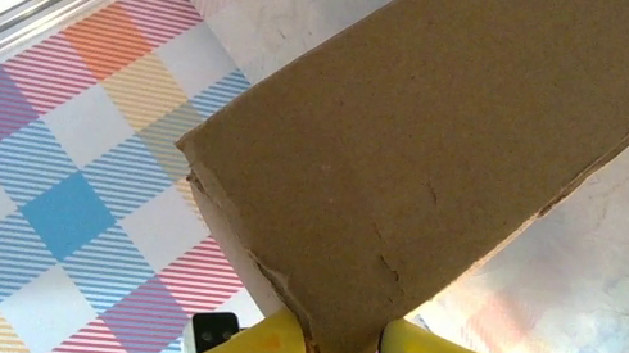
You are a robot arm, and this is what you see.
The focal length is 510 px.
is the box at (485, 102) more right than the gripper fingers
yes
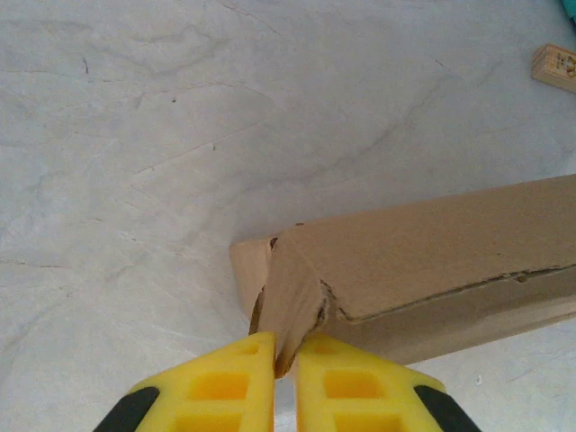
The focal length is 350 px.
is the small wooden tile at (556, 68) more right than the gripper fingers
yes
